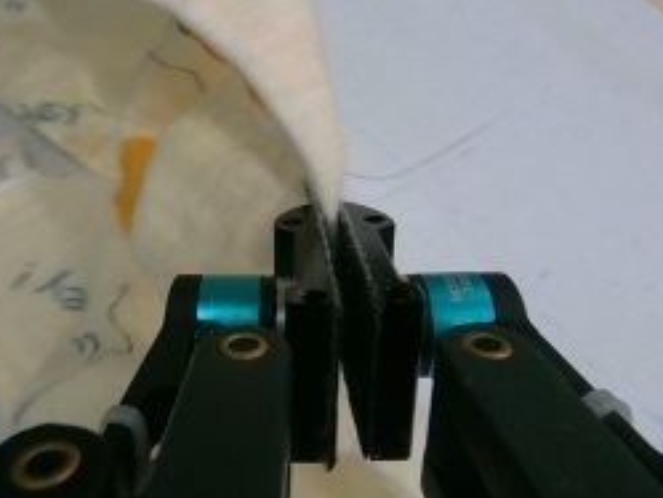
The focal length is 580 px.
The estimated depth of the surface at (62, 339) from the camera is 0.163 m.
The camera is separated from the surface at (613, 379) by 0.202 m.
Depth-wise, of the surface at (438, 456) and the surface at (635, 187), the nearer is the surface at (438, 456).
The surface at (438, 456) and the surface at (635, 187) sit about 0.211 m from each other.
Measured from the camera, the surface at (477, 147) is 0.240 m away.
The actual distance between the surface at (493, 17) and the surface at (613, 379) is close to 0.177 m.
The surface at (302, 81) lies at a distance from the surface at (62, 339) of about 0.101 m.
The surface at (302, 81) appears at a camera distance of 0.148 m.
